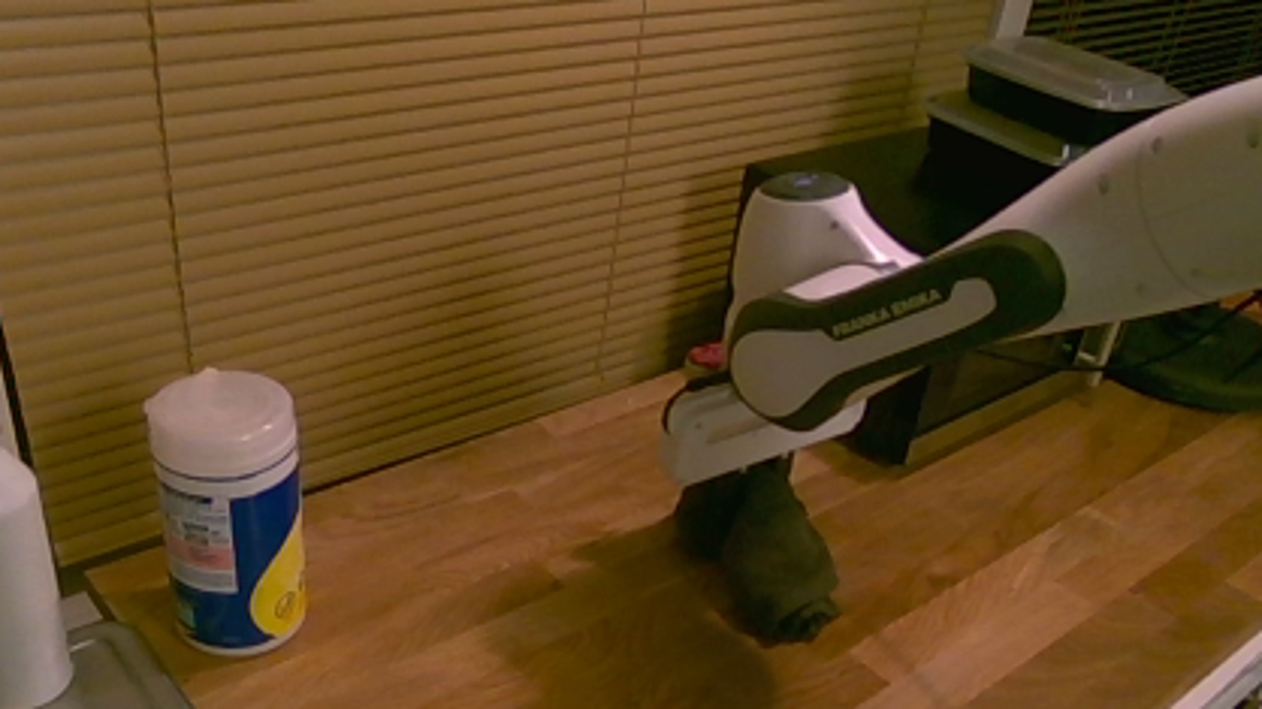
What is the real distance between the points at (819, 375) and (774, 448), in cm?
24.4
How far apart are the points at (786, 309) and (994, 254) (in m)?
0.16
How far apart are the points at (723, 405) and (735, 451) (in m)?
0.06
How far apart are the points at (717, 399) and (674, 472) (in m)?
0.07
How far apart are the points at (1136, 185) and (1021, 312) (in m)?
0.09
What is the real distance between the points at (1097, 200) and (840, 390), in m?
0.20
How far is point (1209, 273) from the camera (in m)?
0.65
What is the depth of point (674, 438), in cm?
99.7
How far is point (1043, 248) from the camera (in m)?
0.68
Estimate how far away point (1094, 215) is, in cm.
67.1
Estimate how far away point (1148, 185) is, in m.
0.66
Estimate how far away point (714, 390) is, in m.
0.99
